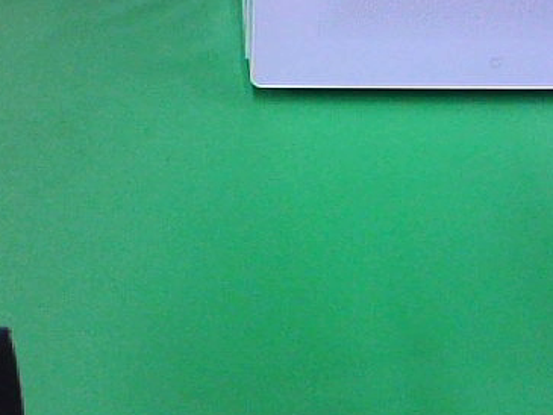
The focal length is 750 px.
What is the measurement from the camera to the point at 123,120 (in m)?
0.498

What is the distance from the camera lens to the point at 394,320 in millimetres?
406

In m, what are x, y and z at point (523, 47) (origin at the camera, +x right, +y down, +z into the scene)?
(0.161, -0.104, 0.477)

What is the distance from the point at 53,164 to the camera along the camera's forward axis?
0.474 m

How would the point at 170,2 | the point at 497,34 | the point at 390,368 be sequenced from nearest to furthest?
the point at 390,368, the point at 497,34, the point at 170,2

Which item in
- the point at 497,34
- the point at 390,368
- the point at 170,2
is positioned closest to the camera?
the point at 390,368

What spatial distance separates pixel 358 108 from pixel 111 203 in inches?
6.91

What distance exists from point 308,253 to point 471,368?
0.111 meters

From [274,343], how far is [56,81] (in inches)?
9.84

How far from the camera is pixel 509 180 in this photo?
0.468m

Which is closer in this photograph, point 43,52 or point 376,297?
point 376,297

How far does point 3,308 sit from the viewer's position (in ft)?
1.347

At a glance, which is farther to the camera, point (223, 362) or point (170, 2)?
point (170, 2)

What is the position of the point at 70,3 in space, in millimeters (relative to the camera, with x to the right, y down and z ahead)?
(-155, -154, 574)

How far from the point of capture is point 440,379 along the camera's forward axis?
0.385 m

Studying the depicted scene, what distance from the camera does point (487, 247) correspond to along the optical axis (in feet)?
1.429

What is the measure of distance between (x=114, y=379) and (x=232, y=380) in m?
0.059

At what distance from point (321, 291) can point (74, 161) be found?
178mm

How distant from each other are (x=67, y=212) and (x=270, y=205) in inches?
4.68

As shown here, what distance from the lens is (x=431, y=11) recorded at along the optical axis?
1.484 ft

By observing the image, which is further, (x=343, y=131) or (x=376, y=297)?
(x=343, y=131)

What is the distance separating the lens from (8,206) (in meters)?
0.453

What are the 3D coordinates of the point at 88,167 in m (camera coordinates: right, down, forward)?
(-0.116, -0.025, 0.473)
